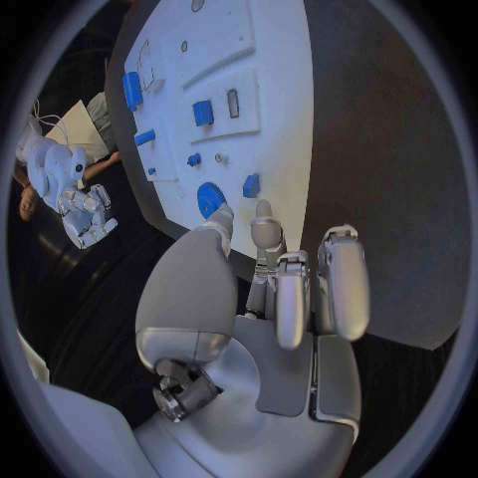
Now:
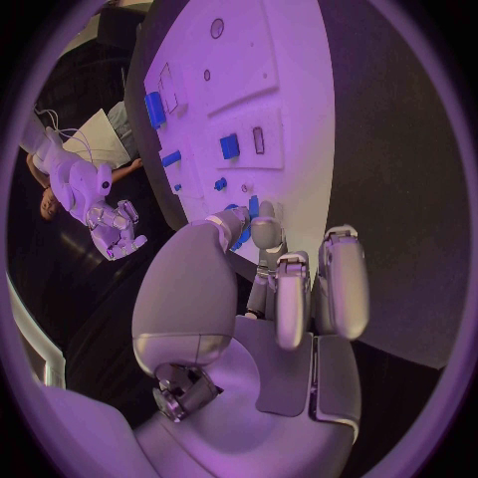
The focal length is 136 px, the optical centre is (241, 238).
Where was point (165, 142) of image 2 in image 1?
[141, 124]
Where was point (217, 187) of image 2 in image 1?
[190, 163]
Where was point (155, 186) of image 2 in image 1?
[132, 177]
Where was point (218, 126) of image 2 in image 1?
[193, 96]
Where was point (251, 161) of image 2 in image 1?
[225, 128]
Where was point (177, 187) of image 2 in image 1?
[151, 171]
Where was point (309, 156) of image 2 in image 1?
[287, 116]
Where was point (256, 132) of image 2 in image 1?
[231, 95]
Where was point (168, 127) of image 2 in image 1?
[144, 108]
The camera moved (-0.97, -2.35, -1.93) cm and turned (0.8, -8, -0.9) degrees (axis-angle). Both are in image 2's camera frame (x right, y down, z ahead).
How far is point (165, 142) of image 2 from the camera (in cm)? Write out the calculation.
Match in image 1: (141, 124)
Lens distortion: too large to triangulate
Estimated depth ≈ 27.8 cm
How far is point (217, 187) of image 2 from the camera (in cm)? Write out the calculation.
Match in image 1: (190, 163)
Lens distortion: too large to triangulate
Estimated depth ≈ 21.2 cm
